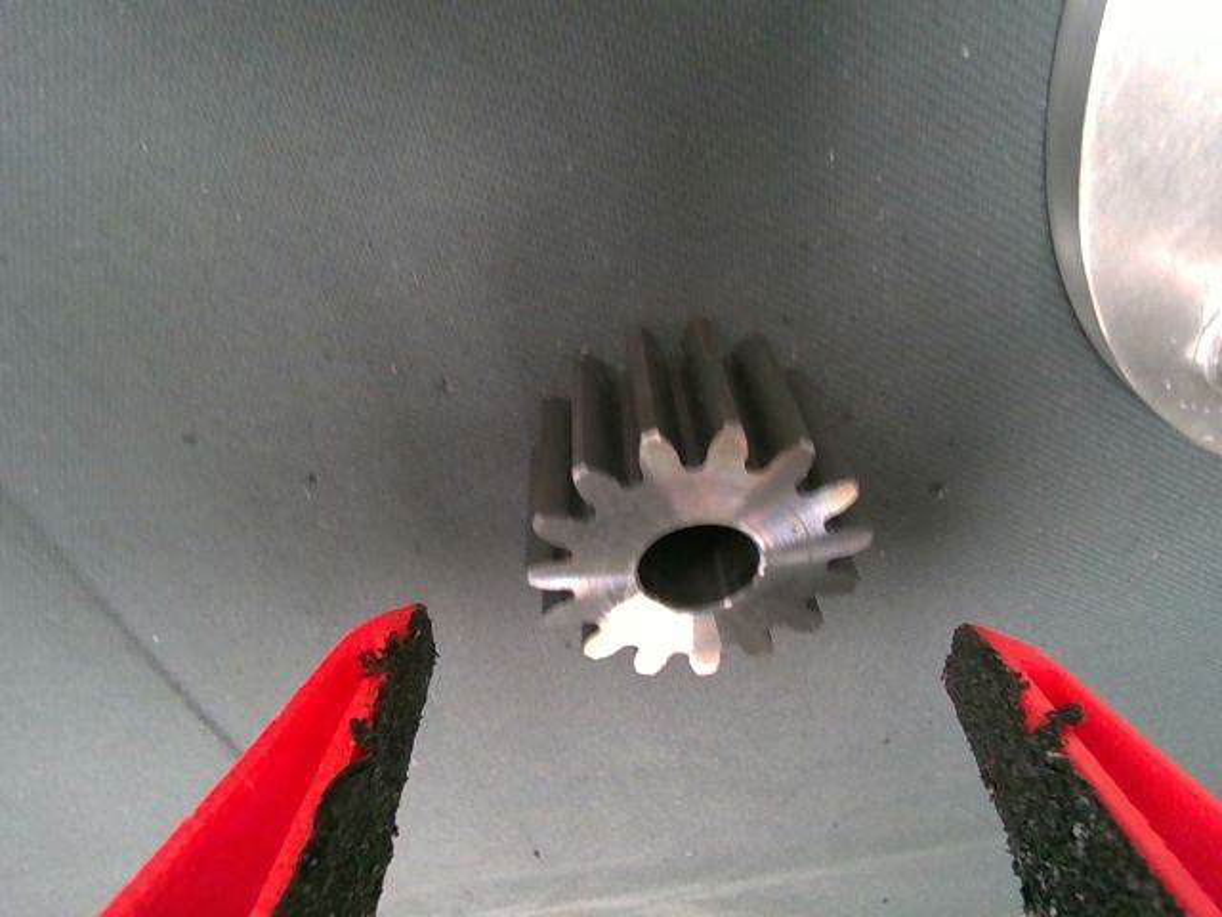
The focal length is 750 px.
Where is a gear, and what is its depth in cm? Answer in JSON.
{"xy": [692, 514], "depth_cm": 8.4}
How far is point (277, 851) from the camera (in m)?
0.062
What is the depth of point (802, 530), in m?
0.086
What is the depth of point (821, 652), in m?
0.142
